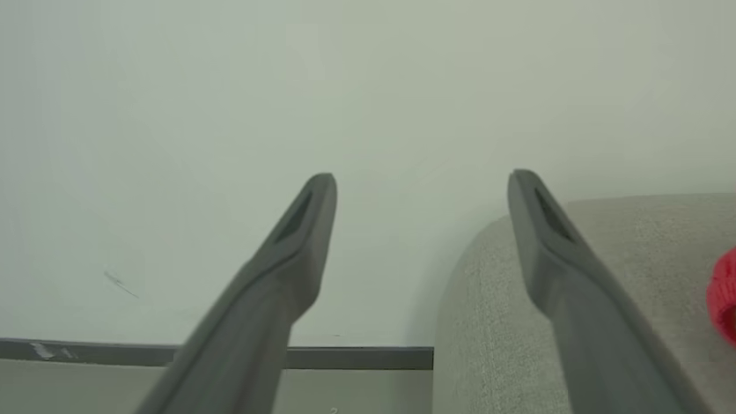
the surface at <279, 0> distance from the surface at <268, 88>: 7.8cm
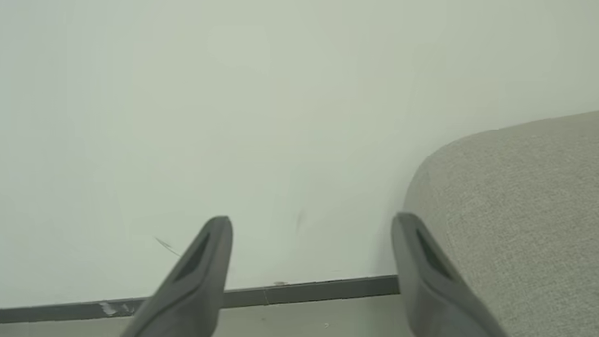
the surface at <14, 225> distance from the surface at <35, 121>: 24.9cm
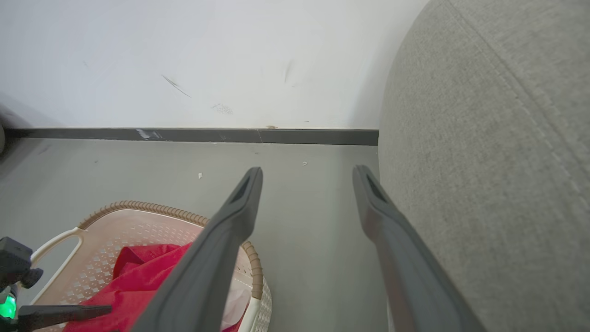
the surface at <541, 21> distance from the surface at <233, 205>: 16.6cm
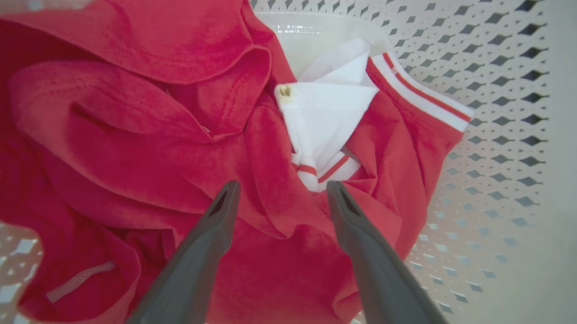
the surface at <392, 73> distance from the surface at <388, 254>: 12.3cm
